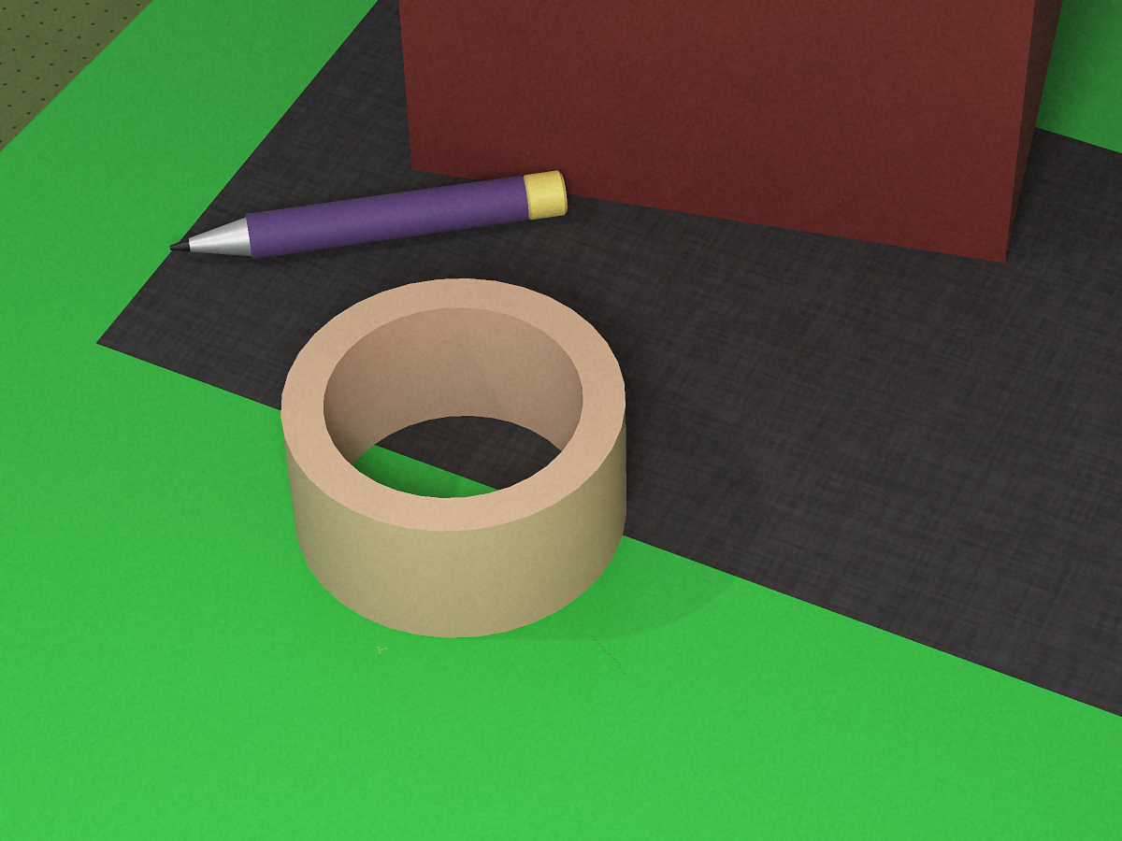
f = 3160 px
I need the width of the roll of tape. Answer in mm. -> 98
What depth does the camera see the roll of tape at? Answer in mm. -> 968
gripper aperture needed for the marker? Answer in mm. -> 15
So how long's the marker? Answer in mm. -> 130
